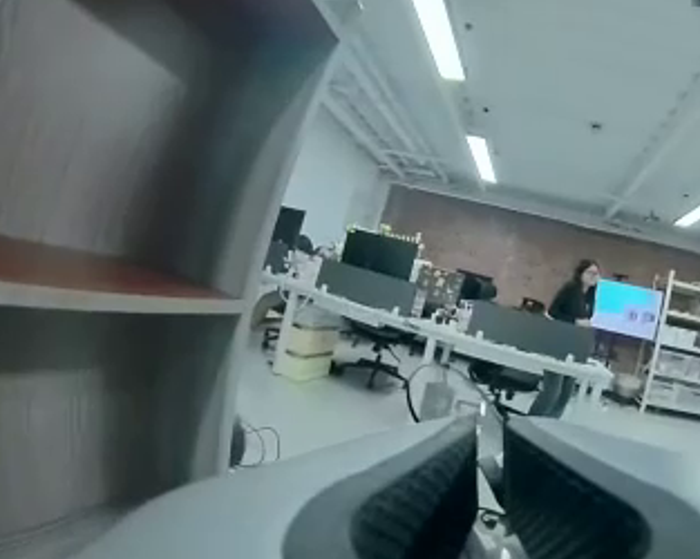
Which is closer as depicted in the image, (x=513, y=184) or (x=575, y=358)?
(x=575, y=358)

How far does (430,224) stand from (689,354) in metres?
4.083

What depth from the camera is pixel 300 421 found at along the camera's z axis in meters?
2.350

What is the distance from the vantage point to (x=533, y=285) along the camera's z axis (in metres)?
4.090

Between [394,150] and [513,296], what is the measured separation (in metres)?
2.610

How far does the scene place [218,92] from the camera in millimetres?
363

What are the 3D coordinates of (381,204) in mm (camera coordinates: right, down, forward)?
(442, -1141, 5163)

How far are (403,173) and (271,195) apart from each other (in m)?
4.911

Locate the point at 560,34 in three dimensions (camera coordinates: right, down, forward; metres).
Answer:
(1.277, -1.699, 1.622)

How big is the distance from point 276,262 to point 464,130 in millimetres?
2285

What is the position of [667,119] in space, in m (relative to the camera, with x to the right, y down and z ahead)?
(2.481, -1.349, 1.724)

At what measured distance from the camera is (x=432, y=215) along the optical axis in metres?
4.811

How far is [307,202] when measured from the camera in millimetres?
4314

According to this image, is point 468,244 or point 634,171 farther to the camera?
point 468,244

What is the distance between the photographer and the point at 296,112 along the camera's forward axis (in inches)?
12.61

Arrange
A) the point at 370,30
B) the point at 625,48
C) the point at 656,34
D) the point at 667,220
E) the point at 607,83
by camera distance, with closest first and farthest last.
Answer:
the point at 656,34, the point at 625,48, the point at 607,83, the point at 370,30, the point at 667,220

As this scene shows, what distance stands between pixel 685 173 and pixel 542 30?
7.628 ft

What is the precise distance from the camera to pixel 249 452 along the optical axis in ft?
5.985

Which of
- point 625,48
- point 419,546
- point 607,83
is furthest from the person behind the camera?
point 607,83

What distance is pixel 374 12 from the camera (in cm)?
223.9

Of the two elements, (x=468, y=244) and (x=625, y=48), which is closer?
(x=625, y=48)

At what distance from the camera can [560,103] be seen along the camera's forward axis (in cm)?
233.2

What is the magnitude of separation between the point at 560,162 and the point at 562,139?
55.8 cm
